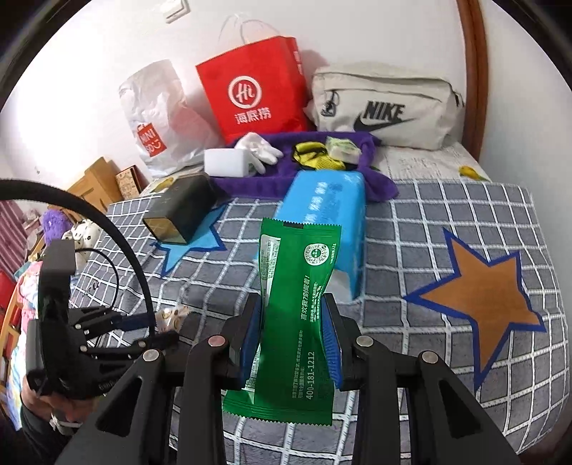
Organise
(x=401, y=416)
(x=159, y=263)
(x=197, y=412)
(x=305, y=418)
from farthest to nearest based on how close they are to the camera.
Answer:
(x=159, y=263) > (x=401, y=416) > (x=305, y=418) > (x=197, y=412)

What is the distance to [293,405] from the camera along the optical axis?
0.09m

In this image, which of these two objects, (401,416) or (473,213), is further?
(473,213)

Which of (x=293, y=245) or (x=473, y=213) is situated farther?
(x=473, y=213)

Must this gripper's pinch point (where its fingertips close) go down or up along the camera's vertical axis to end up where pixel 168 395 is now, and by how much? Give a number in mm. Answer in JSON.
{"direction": "down", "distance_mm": 17}

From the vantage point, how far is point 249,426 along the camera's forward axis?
134mm

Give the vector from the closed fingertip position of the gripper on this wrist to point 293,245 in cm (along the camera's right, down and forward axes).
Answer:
(0.1, -3.6, 0.2)

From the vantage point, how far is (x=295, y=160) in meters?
0.38

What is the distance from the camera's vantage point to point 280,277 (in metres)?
0.12

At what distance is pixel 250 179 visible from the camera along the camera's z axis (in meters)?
0.34

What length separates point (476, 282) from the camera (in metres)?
0.18

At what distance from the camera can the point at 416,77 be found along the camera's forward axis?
12.30 inches

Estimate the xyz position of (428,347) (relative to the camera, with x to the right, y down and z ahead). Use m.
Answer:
(0.118, 0.089, 0.147)

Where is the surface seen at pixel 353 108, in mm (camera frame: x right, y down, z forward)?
(131, -282, 385)

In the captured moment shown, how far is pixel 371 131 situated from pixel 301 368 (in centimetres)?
45.4

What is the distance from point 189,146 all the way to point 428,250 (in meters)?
0.57

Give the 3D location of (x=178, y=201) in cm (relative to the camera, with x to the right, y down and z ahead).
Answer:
(-17.4, -6.5, 30.7)

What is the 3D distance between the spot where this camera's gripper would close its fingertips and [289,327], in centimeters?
2.2

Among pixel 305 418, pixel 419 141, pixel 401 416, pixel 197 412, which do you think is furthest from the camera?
pixel 419 141

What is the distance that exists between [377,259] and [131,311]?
33.8 centimetres

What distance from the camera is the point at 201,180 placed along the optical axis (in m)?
0.35

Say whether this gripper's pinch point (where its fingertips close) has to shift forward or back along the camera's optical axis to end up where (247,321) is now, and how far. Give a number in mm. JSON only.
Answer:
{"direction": "back", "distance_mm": 42}

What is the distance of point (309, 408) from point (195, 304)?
0.649 ft

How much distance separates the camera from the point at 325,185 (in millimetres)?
246

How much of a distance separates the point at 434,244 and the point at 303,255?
0.20 meters

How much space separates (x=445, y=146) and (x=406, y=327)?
1.544 ft

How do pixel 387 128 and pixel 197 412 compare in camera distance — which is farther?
pixel 387 128
